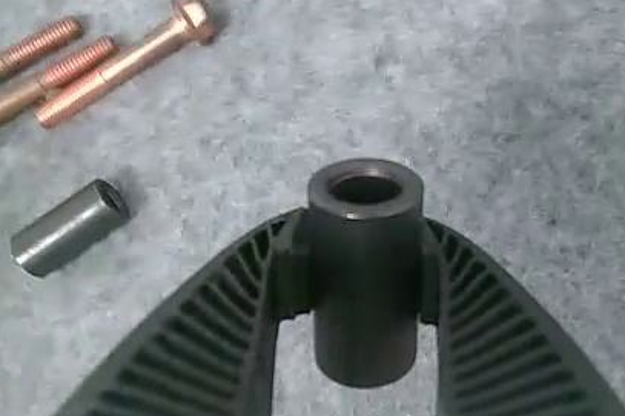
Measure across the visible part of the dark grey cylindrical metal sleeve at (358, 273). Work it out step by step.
Physical size ≈ 1.9 cm
Endpoints: (309, 273), (423, 273)
Size in pixels = 423 - 309 = 114 px
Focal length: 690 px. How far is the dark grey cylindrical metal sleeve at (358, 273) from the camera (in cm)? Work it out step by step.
Depth = focal length * physical size / size in pixels = 690 * 1.9 / 114 = 11.5 cm
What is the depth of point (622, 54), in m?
0.24
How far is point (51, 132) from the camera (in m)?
0.26
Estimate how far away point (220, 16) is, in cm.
26.7
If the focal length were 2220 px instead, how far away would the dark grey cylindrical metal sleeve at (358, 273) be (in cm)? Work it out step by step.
Depth = focal length * physical size / size in pixels = 2220 * 1.9 / 114 = 37.0 cm
